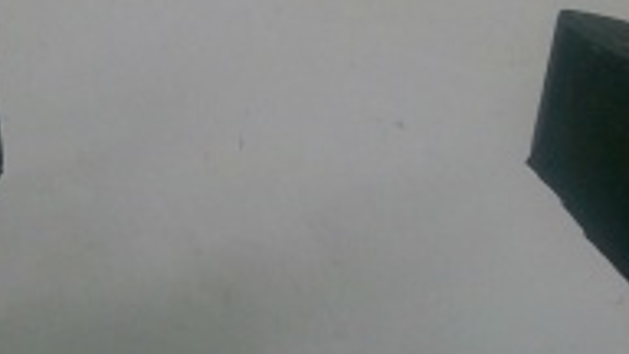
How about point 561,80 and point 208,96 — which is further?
point 208,96

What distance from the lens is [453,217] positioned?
0.173m

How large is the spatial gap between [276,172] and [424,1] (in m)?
0.084

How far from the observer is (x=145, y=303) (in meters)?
0.143

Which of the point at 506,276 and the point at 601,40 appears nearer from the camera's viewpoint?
the point at 601,40

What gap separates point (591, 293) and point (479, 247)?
26 mm

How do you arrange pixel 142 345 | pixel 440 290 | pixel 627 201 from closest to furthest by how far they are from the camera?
pixel 627 201
pixel 142 345
pixel 440 290

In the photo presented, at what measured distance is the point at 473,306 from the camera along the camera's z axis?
0.524 feet

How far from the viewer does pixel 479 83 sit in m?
0.202

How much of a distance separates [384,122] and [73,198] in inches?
3.15

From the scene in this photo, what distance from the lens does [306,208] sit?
16.5 centimetres

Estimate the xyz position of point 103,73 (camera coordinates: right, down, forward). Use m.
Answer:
(-0.054, -0.026, 0.175)

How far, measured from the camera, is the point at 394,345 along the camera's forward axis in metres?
0.150

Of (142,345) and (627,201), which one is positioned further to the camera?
(142,345)

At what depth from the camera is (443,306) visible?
15.8 cm

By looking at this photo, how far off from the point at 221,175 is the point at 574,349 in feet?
0.274

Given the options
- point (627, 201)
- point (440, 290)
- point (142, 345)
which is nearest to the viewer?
point (627, 201)

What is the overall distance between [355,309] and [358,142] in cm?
4.5

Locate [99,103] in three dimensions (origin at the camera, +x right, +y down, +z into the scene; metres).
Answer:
(-0.053, -0.018, 0.169)

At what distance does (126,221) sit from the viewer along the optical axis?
0.152 meters

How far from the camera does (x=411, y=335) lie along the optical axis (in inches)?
6.00

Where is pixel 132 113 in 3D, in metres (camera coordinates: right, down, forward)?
(-0.045, -0.016, 0.169)

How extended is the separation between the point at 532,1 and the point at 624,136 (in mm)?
149
